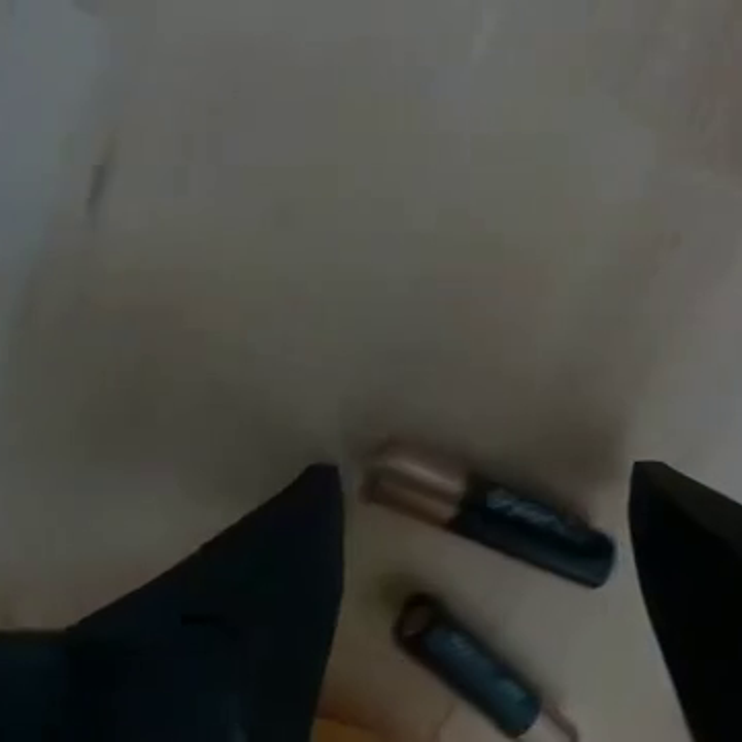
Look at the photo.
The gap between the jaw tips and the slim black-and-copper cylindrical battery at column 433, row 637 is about 2.6cm.
